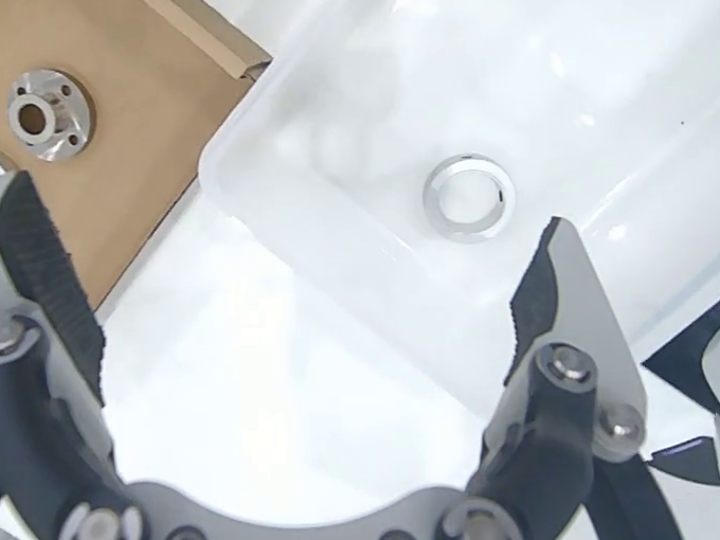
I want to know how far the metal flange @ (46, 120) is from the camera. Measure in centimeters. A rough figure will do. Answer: approximately 30 centimeters
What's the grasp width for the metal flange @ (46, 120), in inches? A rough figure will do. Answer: approximately 2 inches
